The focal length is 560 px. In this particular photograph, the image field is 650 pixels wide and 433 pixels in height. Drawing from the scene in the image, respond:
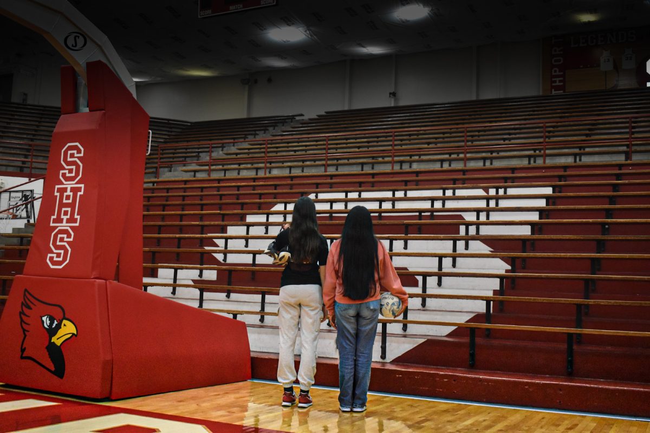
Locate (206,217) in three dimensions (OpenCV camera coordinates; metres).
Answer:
(-1.52, 0.01, 7.11)

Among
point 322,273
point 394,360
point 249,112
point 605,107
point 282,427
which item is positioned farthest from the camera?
point 249,112

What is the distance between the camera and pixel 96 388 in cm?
301

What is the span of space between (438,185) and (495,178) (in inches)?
30.6

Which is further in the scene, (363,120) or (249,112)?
(249,112)

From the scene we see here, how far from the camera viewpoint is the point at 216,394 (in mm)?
3447

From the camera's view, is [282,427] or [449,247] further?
[449,247]

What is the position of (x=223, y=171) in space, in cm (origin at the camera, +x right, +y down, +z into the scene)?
(-182, -80, 994)

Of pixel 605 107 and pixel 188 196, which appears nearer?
pixel 188 196

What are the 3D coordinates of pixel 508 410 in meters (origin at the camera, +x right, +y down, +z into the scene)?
(1.09, 1.16, 3.31)

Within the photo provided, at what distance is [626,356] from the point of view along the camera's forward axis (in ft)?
11.7

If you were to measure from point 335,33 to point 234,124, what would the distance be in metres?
3.40

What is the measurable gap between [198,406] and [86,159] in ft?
5.29

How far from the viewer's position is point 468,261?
5098mm

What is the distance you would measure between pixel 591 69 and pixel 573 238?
9.14 meters

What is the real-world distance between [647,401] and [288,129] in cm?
1023

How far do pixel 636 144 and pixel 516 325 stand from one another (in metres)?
5.25

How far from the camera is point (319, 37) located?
509 inches

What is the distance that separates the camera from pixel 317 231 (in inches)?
129

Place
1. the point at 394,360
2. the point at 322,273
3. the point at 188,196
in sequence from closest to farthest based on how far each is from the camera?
the point at 322,273 → the point at 394,360 → the point at 188,196

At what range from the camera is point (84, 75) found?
3.72 m

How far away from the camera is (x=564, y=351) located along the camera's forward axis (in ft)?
12.2

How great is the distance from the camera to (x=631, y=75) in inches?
465
